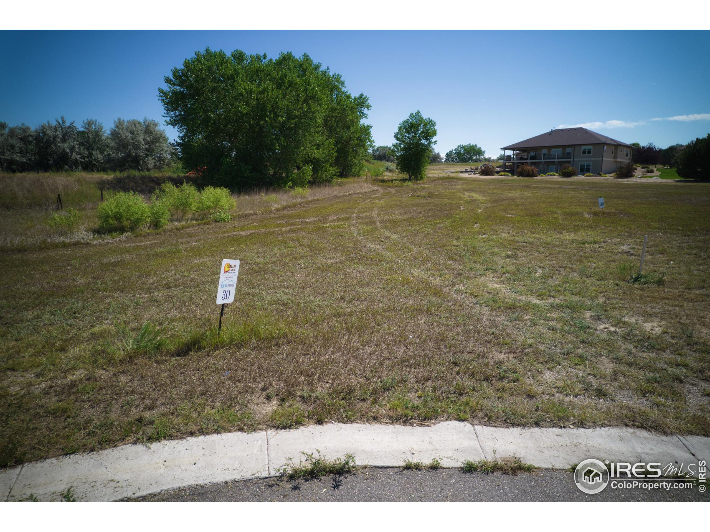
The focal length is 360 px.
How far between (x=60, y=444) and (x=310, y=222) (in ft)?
49.5

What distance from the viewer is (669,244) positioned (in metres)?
11.5

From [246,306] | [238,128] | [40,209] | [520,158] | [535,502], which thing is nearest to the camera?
[535,502]

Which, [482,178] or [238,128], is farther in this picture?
[482,178]

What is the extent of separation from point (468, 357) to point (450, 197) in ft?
80.4

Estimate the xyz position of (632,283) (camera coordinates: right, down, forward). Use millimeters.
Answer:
(6131, 395, 7938)

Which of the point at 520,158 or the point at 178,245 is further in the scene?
the point at 520,158

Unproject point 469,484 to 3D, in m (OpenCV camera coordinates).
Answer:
(0.93, 1.78, 2.93)

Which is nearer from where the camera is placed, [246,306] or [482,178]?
[246,306]

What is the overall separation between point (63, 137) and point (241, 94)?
21.2 meters

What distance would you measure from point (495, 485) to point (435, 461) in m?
0.49

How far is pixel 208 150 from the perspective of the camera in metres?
30.4

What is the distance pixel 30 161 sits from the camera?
33125 mm

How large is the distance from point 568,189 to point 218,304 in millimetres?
35536

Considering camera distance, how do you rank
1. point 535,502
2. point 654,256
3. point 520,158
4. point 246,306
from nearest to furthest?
point 535,502 < point 246,306 < point 654,256 < point 520,158

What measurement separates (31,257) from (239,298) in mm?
8731

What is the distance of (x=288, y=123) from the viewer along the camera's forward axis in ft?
97.2

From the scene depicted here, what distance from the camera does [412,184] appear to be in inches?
1752

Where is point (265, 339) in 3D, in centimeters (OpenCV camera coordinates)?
(-138, 113, 553)

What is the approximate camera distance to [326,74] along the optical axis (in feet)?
158

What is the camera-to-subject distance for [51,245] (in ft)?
42.0

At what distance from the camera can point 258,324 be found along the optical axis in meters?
5.86

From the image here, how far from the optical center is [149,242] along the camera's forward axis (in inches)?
530
